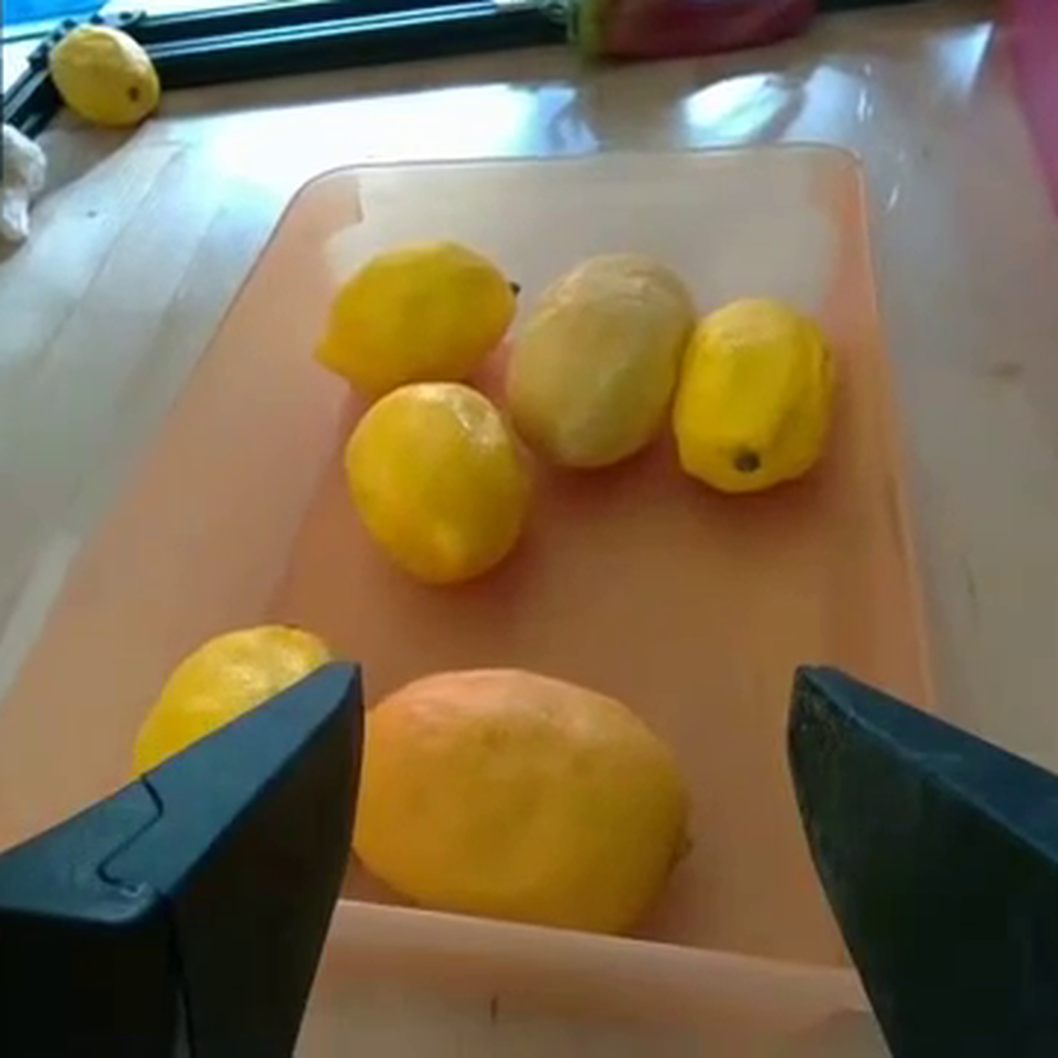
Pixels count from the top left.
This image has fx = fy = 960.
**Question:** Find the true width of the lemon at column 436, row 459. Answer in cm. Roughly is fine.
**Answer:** 5

